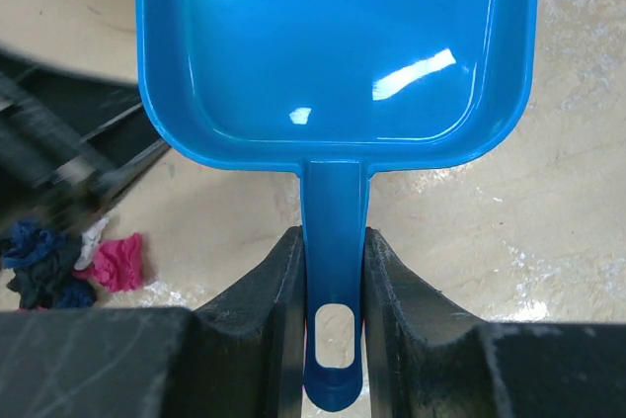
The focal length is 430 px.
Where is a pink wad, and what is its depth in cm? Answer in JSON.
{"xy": [115, 269], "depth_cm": 39.0}
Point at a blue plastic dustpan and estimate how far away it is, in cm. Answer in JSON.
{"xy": [336, 54], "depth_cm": 13.6}
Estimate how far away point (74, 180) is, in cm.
18.0
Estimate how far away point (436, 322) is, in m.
0.075
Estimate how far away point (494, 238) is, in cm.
37.8
